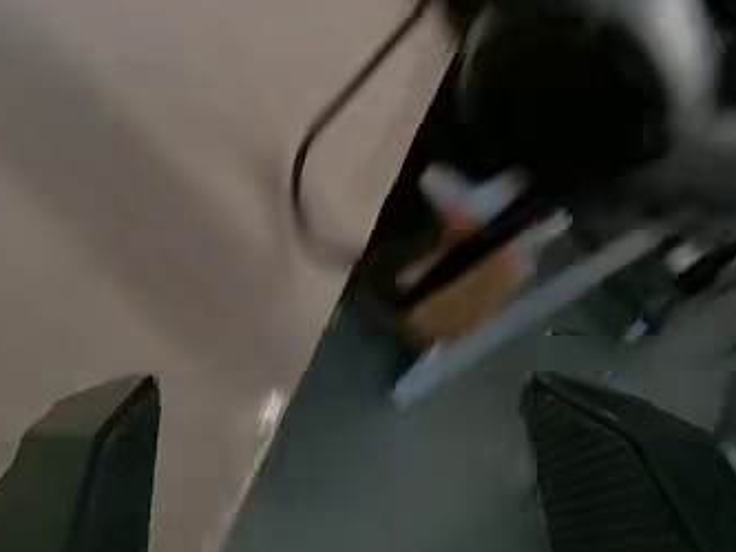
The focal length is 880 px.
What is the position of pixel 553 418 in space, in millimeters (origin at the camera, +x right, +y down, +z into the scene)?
(20, 16, 100)

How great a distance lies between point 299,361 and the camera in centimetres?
33.9

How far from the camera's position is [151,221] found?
1.046ft

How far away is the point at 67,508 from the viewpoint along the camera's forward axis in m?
0.066

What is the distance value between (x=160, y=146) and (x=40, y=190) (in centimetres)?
7.8

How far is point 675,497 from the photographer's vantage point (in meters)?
0.073

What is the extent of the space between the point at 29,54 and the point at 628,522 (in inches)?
11.92

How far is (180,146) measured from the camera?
36.2 cm

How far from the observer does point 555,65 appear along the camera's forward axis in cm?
26.0

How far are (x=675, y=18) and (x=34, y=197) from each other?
20.0 centimetres

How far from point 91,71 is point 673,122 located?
0.215m

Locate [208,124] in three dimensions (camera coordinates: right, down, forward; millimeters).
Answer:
(-71, -67, 387)

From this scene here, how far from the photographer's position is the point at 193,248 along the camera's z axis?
32.9 cm

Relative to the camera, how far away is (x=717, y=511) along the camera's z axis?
0.072 meters

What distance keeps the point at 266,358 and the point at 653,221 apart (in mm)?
142

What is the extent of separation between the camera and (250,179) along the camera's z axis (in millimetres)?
387

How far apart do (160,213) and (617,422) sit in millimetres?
264

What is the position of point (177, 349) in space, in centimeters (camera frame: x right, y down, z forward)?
(-6.4, 2.5, 28.9)
